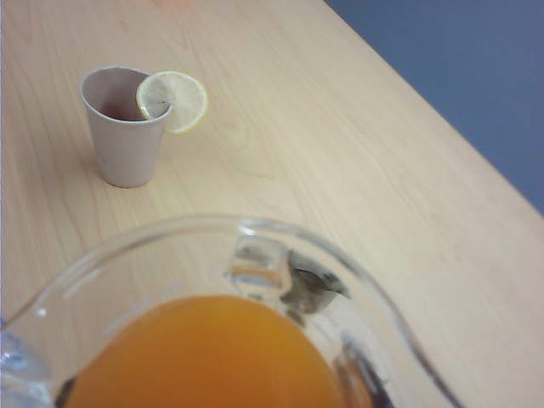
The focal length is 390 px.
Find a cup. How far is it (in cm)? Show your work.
Pixel: (127, 139)
Opposite edges: (116, 65), (145, 182)
Apparent size = sqrt((145 - 116)^2 + (182 - 65)^2) = 121 px
Actual size ≈ 11.0 cm
Distance = focal length * actual size / apparent size = 390 * 11.0 / 121 = 35.5 cm
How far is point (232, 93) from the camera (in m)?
0.539
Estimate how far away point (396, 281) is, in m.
0.414
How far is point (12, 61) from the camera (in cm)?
45.1
